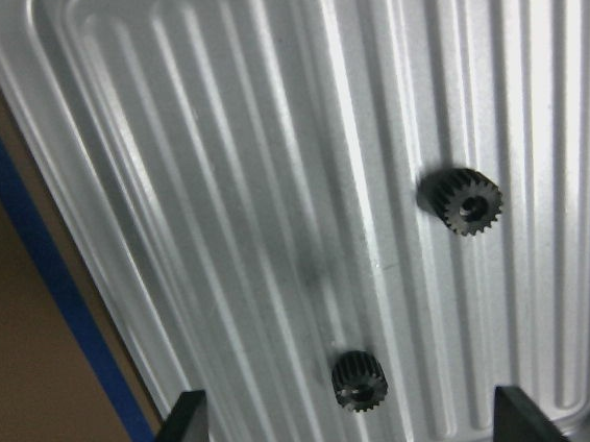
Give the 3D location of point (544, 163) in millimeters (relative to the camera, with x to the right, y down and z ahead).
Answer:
(90, -21, 170)

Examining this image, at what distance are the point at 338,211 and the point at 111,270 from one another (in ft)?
0.27

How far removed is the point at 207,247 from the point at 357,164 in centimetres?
6.1

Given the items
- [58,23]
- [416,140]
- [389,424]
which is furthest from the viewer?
[389,424]

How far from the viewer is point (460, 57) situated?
6.01 inches

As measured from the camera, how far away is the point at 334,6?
14.4 centimetres

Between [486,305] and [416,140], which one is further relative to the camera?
[486,305]

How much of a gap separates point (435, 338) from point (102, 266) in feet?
0.43

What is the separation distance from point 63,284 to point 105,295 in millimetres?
15

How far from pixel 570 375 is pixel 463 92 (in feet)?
0.47

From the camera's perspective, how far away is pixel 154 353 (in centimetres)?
18.9

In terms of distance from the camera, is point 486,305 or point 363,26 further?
point 486,305

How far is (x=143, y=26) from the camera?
0.469 ft

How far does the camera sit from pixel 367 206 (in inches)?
6.76

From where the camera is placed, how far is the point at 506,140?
0.541 feet

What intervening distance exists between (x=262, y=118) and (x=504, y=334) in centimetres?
13.5

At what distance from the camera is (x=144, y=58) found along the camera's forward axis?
147 mm

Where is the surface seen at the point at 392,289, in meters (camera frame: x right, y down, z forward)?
(0.038, 0.027, 0.187)

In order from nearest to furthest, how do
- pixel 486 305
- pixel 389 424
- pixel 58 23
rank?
pixel 58 23 → pixel 486 305 → pixel 389 424

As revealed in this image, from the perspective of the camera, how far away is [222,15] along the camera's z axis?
0.470 ft

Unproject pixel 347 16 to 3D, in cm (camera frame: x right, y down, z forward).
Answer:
(1.6, -6.2, 14.6)

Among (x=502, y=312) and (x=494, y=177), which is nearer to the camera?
(x=494, y=177)

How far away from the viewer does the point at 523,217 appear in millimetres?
178
